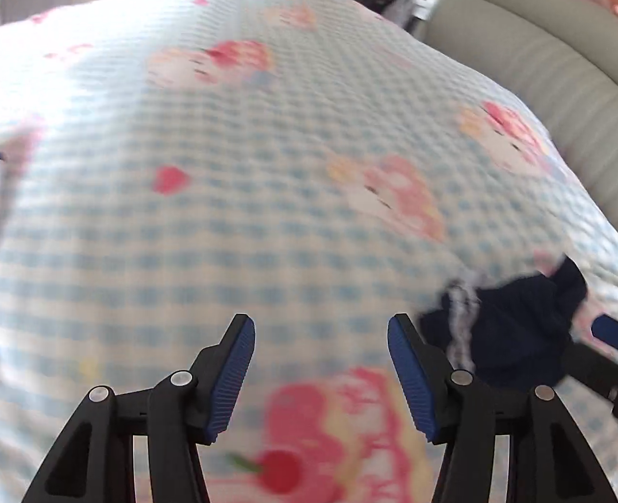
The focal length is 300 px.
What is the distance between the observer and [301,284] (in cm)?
23.9

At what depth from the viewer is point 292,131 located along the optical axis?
0.36m

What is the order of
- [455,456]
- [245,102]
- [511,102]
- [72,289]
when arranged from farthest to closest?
1. [511,102]
2. [245,102]
3. [72,289]
4. [455,456]

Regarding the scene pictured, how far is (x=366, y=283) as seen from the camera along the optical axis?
0.26 metres

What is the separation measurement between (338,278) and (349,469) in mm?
155

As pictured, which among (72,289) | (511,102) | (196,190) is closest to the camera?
(72,289)

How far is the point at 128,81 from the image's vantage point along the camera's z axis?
34.0cm

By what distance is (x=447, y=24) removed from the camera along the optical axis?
29.29 inches

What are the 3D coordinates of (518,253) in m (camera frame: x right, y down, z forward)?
(0.257, 0.005, 0.300)

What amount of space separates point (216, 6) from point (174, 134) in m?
0.51

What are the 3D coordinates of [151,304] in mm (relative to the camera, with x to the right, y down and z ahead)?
(-116, 39, 196)

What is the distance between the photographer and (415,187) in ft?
1.16

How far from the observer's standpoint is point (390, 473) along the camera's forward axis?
0.539 ft

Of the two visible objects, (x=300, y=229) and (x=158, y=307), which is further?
(x=300, y=229)

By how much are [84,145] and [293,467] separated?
384 mm

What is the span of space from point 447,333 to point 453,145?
0.29 meters

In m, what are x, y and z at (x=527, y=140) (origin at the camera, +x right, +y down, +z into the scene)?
(0.403, -0.203, 0.412)

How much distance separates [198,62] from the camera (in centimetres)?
40.9

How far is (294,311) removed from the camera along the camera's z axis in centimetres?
22.5

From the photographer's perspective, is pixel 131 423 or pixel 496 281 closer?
pixel 131 423

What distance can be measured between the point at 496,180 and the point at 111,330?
0.47 m

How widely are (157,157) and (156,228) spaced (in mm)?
98

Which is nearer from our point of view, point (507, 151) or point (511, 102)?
point (507, 151)
